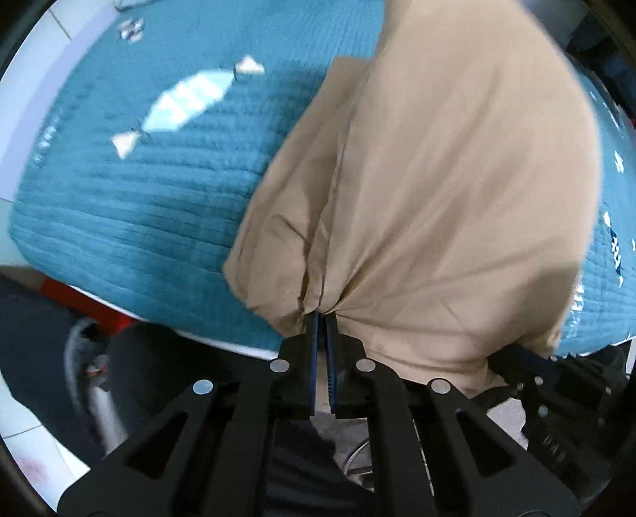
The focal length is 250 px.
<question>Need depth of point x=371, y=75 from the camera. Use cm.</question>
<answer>Its depth is about 8.8 centimetres.</answer>
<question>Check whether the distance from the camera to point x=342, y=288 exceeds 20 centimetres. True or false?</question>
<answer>false</answer>
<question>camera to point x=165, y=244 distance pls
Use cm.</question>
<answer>18.1 centimetres or so.</answer>
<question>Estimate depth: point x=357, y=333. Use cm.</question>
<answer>Point x=357, y=333 sits about 12.8 centimetres away.</answer>
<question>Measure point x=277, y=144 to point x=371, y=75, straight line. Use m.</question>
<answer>~0.115 metres</answer>
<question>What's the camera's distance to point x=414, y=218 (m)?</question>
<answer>Around 0.114 metres.</answer>
